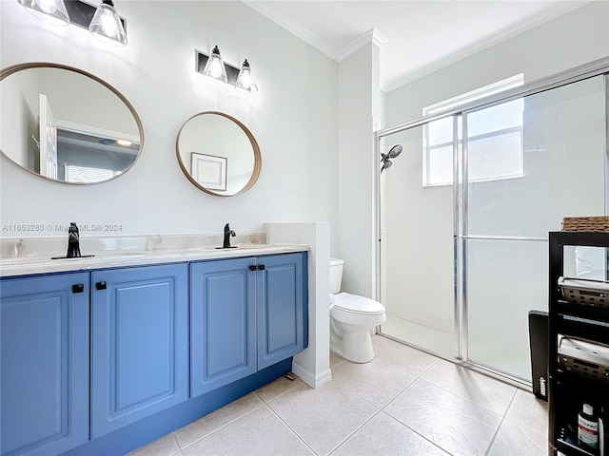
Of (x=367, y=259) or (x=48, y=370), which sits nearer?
(x=48, y=370)

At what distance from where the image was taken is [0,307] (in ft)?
2.73

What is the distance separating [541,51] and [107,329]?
137 inches

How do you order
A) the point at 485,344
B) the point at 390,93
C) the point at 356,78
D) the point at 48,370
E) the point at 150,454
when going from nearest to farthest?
the point at 48,370, the point at 150,454, the point at 485,344, the point at 356,78, the point at 390,93

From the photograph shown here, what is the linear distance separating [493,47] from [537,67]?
460mm

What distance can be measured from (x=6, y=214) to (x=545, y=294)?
3.22 meters

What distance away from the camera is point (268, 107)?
6.85ft

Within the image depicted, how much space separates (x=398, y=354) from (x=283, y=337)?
3.55 feet

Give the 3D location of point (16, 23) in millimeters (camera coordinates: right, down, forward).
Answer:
(-1327, -945, 1180)

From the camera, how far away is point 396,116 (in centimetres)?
314

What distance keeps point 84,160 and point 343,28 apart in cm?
226

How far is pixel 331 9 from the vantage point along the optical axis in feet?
6.76

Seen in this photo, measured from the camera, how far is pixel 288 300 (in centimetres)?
162

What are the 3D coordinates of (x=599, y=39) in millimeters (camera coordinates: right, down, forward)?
(2131, -1362, 1846)

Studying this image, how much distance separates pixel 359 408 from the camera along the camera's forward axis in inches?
56.9

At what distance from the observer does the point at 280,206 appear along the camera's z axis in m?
2.17

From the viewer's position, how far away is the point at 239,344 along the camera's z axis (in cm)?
140

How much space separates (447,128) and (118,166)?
2477mm

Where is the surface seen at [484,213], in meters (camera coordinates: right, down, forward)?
(1.37, -0.11, 1.95)

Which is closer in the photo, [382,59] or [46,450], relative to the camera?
[46,450]

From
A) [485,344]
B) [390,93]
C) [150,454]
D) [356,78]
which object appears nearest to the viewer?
[150,454]

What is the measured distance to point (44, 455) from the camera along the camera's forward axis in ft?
2.98

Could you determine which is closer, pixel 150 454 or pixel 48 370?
pixel 48 370
